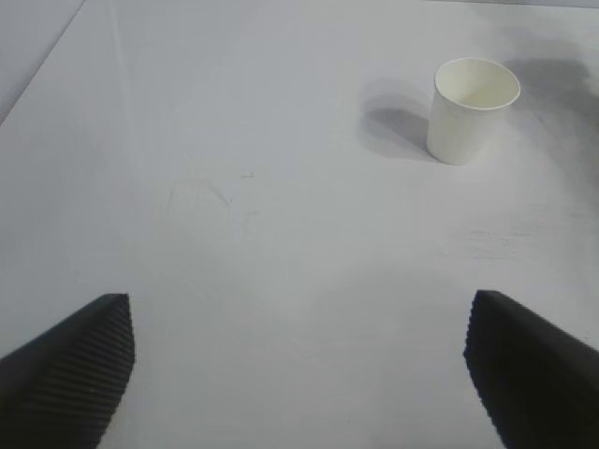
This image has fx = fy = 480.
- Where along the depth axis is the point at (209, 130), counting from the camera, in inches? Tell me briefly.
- The range from the camera to the point at (209, 130) is 20.5 in.
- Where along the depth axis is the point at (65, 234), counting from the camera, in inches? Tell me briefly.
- The range from the camera to the point at (65, 234) is 17.2 in.
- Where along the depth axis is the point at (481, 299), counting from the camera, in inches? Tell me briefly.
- The range from the camera to the point at (481, 299) is 4.6 in.
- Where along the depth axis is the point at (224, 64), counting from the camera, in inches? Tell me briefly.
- The range from the camera to the point at (224, 64) is 23.3 in.
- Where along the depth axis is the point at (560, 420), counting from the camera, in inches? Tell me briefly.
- The range from the camera to the point at (560, 420) is 3.4 in.
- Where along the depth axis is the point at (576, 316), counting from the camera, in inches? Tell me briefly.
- The range from the camera to the point at (576, 316) is 15.4 in.
